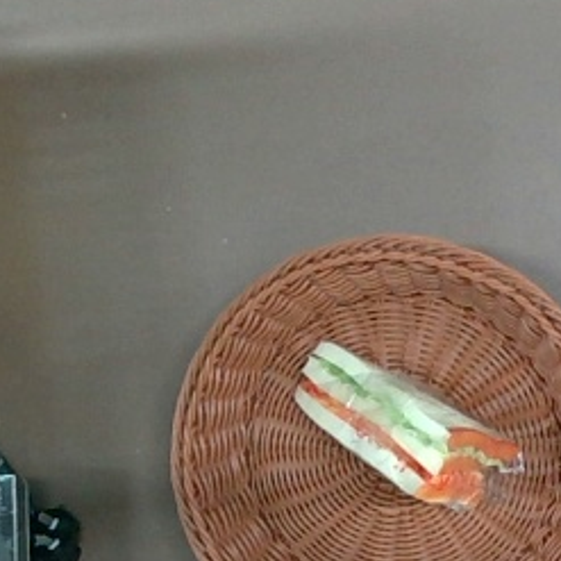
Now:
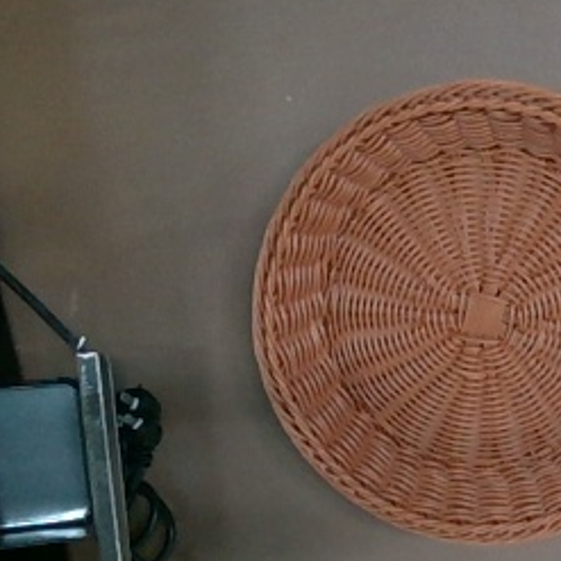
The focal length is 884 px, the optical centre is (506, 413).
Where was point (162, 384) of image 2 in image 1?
[83, 506]
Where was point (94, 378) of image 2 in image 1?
[9, 499]
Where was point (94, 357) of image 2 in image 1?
[11, 479]
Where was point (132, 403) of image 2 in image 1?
[51, 523]
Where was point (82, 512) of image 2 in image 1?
out of view
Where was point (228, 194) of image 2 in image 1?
[161, 326]
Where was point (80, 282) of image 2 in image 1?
[12, 403]
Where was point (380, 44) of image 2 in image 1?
[313, 195]
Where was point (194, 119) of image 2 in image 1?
[134, 255]
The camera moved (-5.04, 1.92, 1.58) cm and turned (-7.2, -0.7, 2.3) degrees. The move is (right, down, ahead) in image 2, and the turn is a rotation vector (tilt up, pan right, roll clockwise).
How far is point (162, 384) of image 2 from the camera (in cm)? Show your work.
In image 1: (83, 506)
Lens distortion: small
Without the rotation = (83, 506) rotated by (7.2, 0.7, -2.3) degrees = (101, 411)
Parallax in x = 101 - 162 = -61 px
Pixels from centre = 101 - 506 = -405 px
Depth = (focal length * move right - pixels from centre * move ahead) / parallax = (884 * (-5.04) - (-405) * 1.58) / (-61) = (-4455.36 - (-639.9)) / (-61) = -3815.46 / (-61) = 62.5 cm
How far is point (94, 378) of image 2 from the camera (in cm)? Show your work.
In image 1: (9, 499)
Lens distortion: small
Without the rotation = (9, 499) rotated by (7.2, 0.7, -2.3) degrees = (27, 407)
Parallax in x = 27 - 94 = -67 px
Pixels from centre = 27 - 506 = -479 px
Depth = (focal length * move right - pixels from centre * move ahead) / parallax = (884 * (-5.04) - (-479) * 1.58) / (-67) = (-4455.36 - (-756.82)) / (-67) = -3698.54 / (-67) = 55.2 cm
